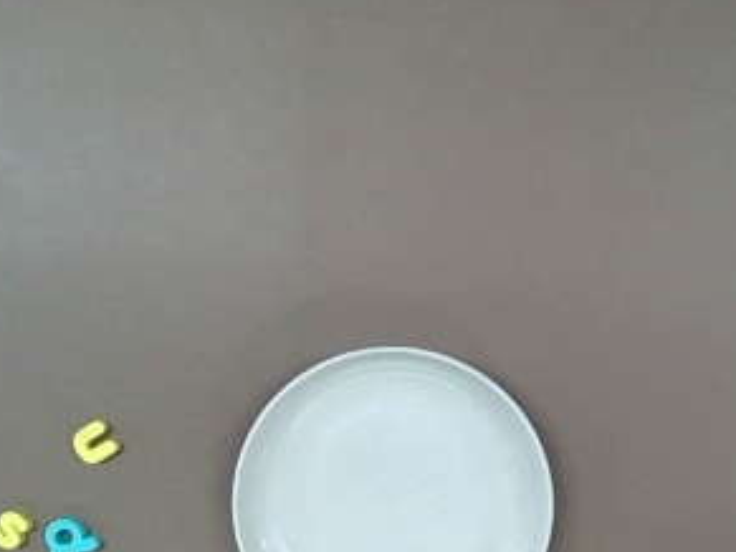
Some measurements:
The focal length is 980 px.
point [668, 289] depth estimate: 60.1 cm.
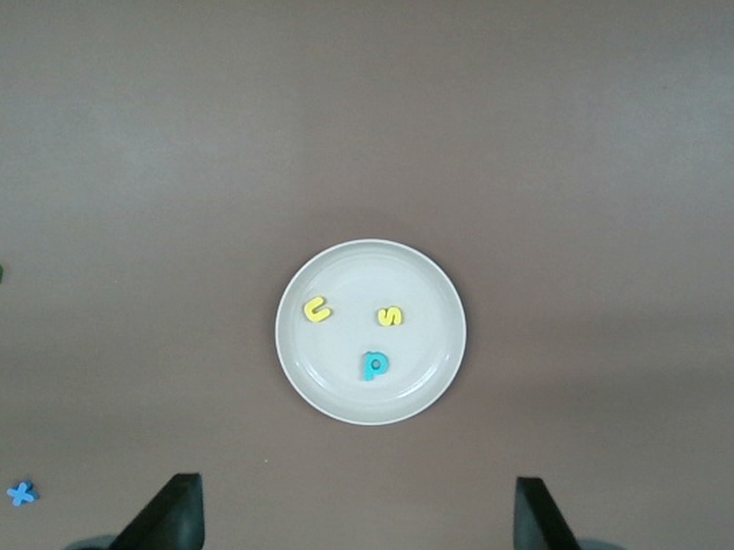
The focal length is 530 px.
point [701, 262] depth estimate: 54.8 cm.
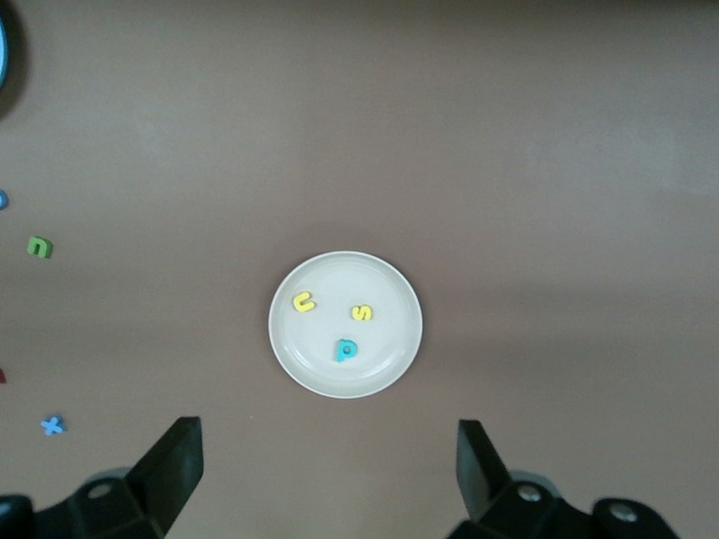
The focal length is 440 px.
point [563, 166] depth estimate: 55.2 cm.
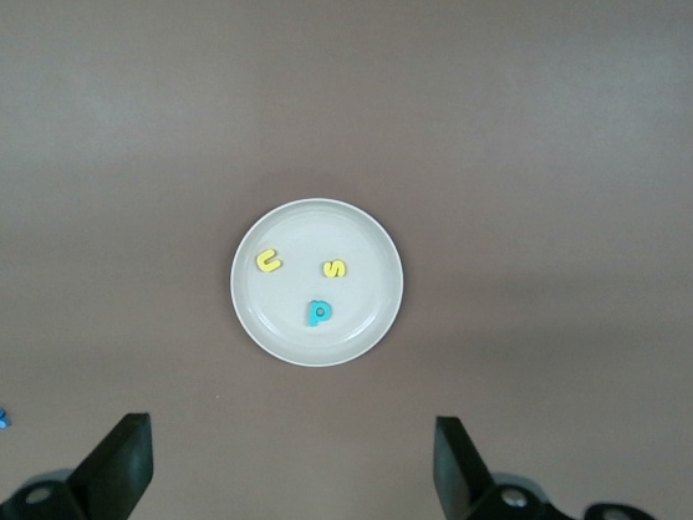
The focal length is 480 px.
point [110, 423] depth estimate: 59.5 cm.
